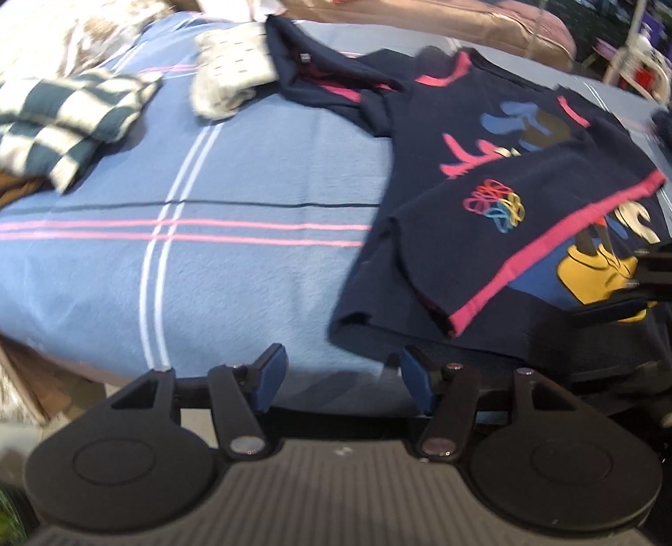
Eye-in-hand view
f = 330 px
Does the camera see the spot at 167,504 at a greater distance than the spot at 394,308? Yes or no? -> no
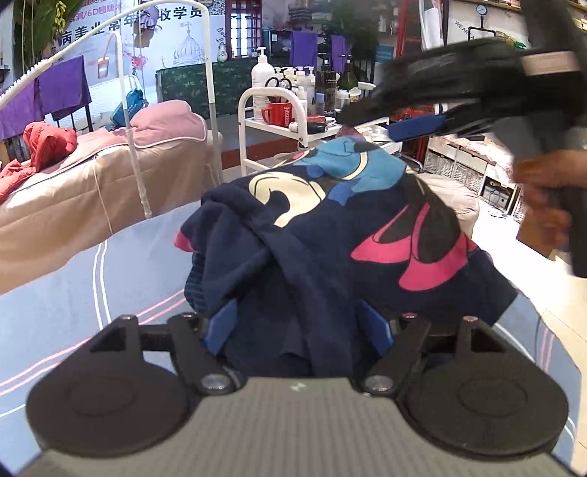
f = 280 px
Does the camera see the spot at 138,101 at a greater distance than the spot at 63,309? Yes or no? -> yes
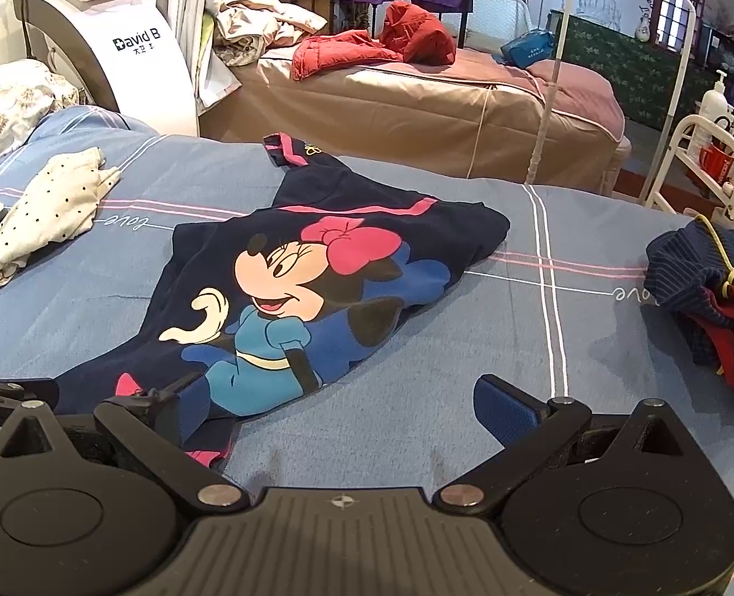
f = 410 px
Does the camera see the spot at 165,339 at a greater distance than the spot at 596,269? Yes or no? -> no
